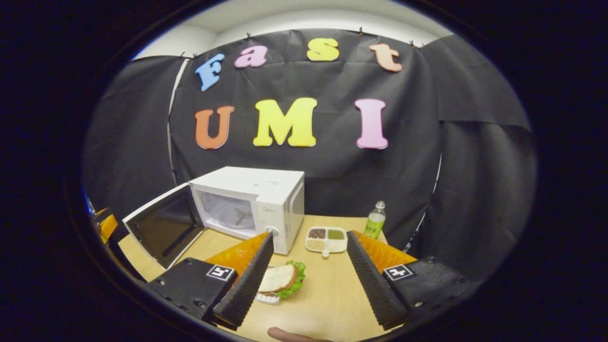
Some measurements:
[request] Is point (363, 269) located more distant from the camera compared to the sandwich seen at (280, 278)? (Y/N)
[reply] N
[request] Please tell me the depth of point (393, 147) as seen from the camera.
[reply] approx. 71.1 centimeters
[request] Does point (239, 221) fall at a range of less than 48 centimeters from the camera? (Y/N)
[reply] N
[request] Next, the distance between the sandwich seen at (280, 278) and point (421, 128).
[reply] approx. 97.9 centimeters
